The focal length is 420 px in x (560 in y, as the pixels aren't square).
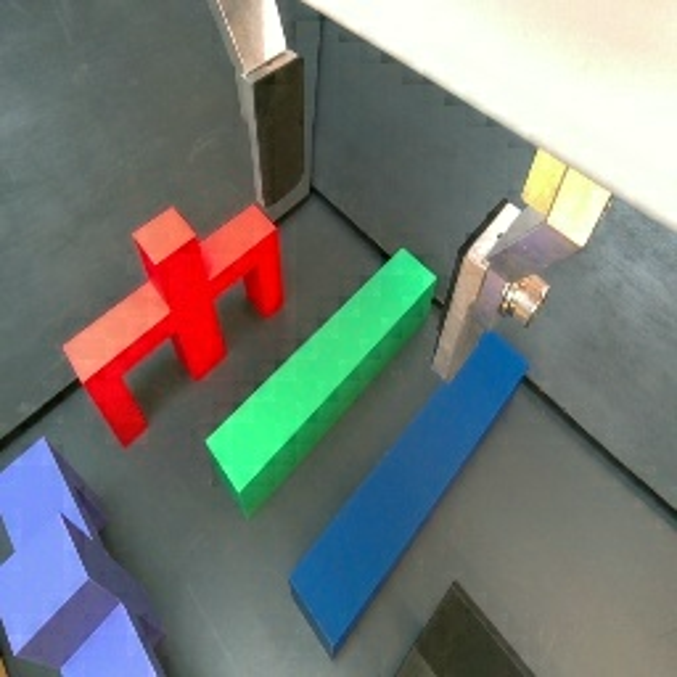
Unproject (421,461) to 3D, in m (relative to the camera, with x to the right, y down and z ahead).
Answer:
(0.058, 0.057, 0.262)

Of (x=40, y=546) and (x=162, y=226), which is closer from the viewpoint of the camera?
(x=40, y=546)

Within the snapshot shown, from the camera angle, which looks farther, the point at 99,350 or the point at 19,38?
the point at 19,38

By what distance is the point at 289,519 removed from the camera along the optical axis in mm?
282

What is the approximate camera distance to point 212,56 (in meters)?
0.373

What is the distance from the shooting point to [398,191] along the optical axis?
384 mm

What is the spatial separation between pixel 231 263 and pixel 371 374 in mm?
124

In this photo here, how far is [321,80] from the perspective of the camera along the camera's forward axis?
423 mm

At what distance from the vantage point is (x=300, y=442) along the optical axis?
0.286 metres

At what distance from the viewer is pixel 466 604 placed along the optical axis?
223mm

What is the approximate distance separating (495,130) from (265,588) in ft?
1.019

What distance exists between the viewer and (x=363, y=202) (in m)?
0.407

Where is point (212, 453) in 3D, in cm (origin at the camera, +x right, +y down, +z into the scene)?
(-7.5, 5.4, 26.5)

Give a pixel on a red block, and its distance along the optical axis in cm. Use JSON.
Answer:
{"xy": [175, 313], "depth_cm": 28.4}

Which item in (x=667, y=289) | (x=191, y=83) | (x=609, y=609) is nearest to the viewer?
(x=609, y=609)

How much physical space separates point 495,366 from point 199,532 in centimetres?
22.4

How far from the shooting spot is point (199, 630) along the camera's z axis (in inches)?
9.86

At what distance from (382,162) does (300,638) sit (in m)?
0.304

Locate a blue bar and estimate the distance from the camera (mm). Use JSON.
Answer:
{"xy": [411, 498], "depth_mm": 251}
